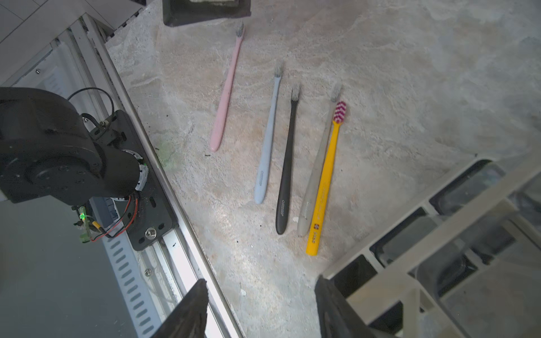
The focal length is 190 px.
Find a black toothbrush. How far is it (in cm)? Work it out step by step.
Position in the image: (282, 208)
Edges: (279, 234), (297, 83)
Span in the image = √((297 − 279)² + (234 − 83)²) = 152 px
Actual span ≈ 18.8 cm
Depth = focal length × actual span / span in the image = 190 × 18.8 / 152 = 23.5 cm
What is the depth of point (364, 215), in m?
0.229
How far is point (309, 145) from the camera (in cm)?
25.4
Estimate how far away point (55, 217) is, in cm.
31.0
